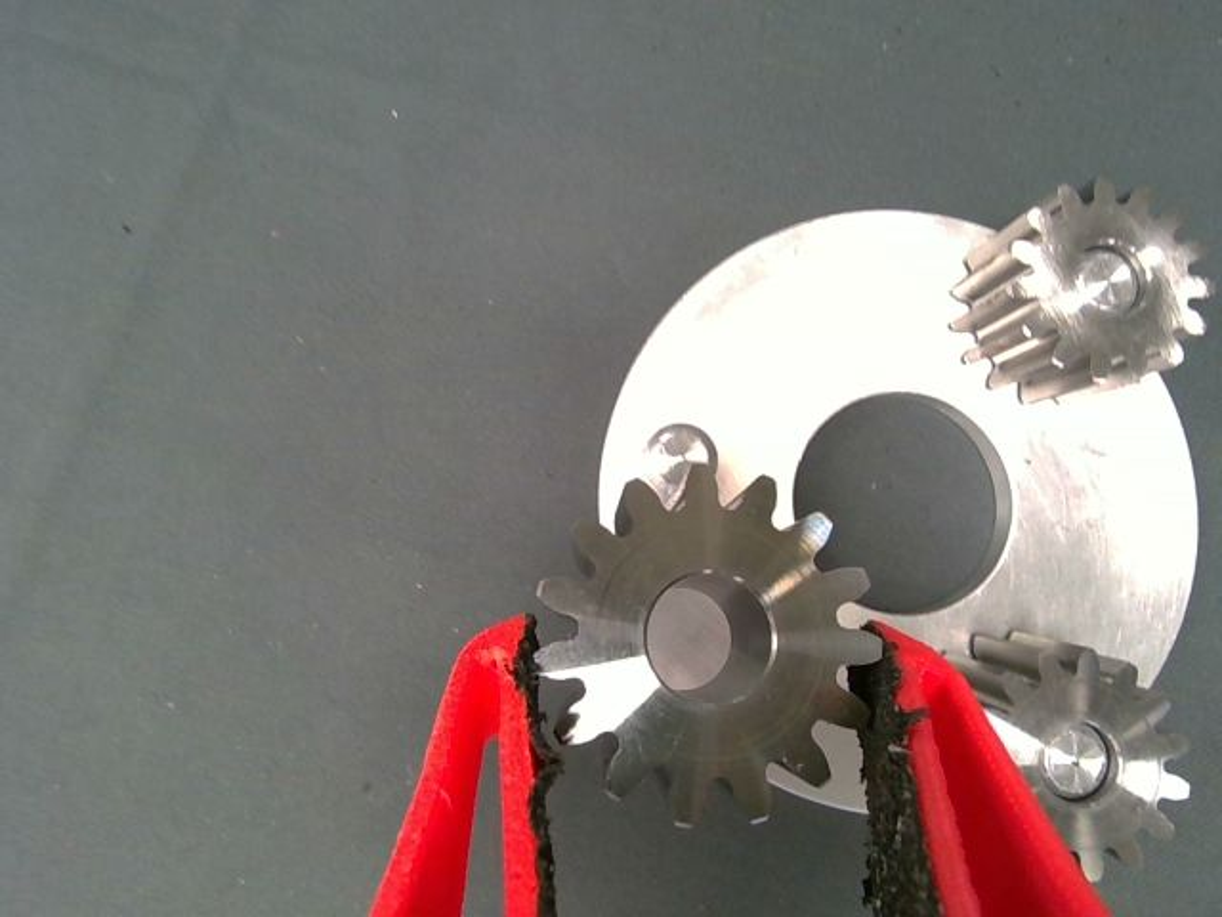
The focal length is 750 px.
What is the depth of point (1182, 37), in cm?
18.6
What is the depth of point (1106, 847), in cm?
13.7
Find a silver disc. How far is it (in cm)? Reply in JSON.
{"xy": [829, 314], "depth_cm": 16.8}
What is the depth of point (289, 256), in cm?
17.3
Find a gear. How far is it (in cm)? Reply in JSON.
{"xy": [1079, 295], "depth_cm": 14.3}
